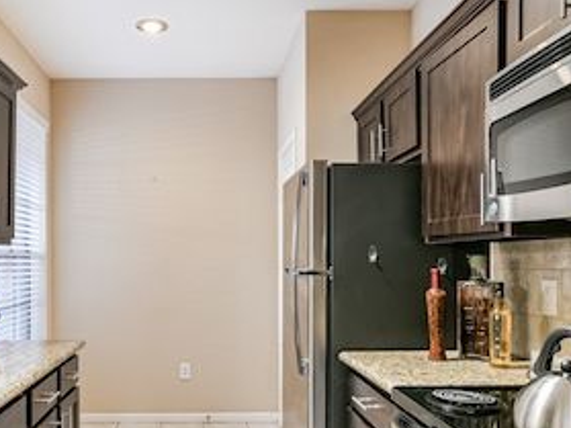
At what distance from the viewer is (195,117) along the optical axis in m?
4.84

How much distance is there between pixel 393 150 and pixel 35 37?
2510mm

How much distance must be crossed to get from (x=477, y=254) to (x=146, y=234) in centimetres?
276

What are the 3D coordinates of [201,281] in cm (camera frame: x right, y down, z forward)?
(-68, 55, 473)

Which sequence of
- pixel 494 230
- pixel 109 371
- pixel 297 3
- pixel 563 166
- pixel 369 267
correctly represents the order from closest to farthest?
pixel 563 166 < pixel 494 230 < pixel 369 267 < pixel 297 3 < pixel 109 371

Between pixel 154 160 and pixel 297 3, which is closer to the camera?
pixel 297 3

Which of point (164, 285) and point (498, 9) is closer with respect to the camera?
point (498, 9)

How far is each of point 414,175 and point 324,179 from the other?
0.38m

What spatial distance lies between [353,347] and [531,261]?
0.76 meters

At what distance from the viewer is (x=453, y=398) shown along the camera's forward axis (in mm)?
1694

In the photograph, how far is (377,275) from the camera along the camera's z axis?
8.59ft

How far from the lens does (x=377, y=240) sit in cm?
263

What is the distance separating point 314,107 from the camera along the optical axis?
12.1 feet

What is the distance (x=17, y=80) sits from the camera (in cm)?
297

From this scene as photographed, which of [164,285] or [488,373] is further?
[164,285]

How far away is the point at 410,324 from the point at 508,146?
999mm

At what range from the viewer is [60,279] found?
15.0ft

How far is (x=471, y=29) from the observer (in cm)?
228

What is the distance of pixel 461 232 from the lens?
2258 millimetres

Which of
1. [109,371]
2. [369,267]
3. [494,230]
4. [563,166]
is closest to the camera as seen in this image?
[563,166]

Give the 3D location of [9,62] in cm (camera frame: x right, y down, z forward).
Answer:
(-178, -97, 376)

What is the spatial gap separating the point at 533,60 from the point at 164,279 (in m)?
3.48

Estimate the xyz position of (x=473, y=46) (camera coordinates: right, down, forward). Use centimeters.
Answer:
(63, -57, 226)
